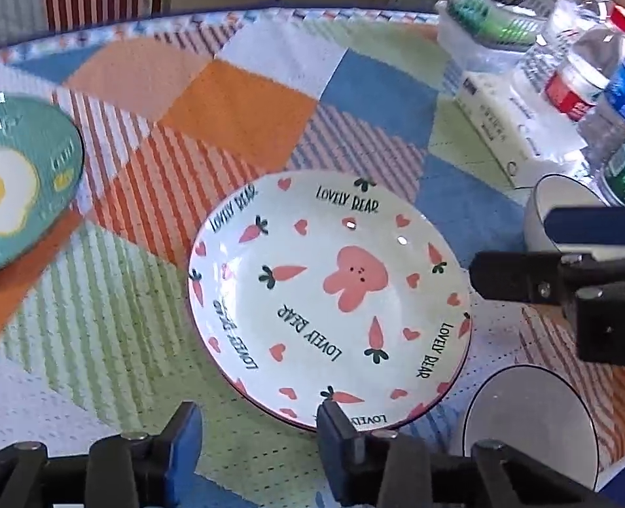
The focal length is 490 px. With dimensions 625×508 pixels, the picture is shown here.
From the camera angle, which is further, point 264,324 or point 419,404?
point 264,324

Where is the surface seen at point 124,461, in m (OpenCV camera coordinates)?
(-0.035, 0.039, 0.081)

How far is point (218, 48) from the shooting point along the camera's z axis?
0.51 metres

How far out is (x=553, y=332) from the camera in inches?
16.03

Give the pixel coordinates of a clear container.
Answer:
(484, 14)

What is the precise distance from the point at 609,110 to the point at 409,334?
0.35 m

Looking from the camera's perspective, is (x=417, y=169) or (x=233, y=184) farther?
(x=417, y=169)

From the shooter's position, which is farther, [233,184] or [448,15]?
[448,15]

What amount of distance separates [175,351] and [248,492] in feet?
0.35

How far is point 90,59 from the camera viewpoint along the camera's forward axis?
0.46 metres

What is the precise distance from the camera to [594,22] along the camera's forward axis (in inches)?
17.59

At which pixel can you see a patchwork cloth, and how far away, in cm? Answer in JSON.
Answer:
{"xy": [131, 315], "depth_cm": 32.4}

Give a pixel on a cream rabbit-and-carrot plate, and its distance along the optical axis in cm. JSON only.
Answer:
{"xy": [330, 297], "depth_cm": 34.4}

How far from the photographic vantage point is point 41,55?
45.3 centimetres

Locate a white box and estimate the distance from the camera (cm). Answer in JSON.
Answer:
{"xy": [497, 118], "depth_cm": 49.3}

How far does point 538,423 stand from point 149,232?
0.33 metres

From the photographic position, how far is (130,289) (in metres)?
0.34

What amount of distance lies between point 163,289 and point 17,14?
112.4 cm

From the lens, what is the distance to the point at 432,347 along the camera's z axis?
330 mm

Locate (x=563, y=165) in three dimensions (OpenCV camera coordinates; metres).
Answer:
(0.277, -0.101, 0.483)

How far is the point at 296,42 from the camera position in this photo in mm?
554
